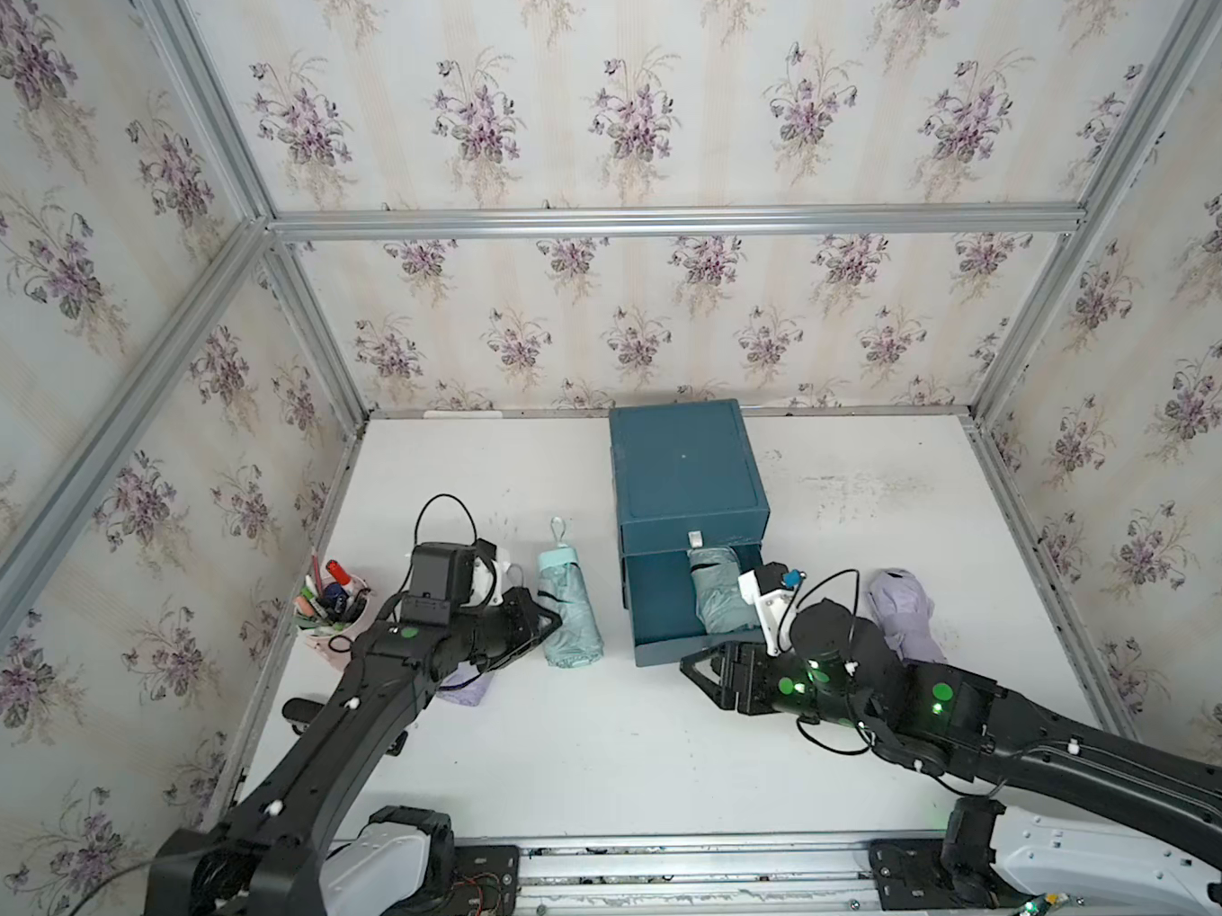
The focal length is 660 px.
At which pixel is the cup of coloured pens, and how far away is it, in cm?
(326, 591), 87.7 cm
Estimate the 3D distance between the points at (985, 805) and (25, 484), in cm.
98.1
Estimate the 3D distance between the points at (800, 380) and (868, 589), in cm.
44.3
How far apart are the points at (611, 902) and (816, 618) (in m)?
0.437
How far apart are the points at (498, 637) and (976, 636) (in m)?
0.681
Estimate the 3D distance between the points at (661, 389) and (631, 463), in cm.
40.5
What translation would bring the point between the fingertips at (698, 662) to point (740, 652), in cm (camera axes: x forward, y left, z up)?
-7.7, -3.6, 3.3
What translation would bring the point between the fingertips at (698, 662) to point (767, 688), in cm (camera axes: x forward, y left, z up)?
-9.1, -5.9, 0.2
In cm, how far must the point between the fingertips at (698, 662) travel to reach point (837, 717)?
17.6
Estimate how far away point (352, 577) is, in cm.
88.1
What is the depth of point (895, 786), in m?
0.821
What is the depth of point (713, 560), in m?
0.884
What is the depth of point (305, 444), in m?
1.110
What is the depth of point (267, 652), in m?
0.978
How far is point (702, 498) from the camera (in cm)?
82.6
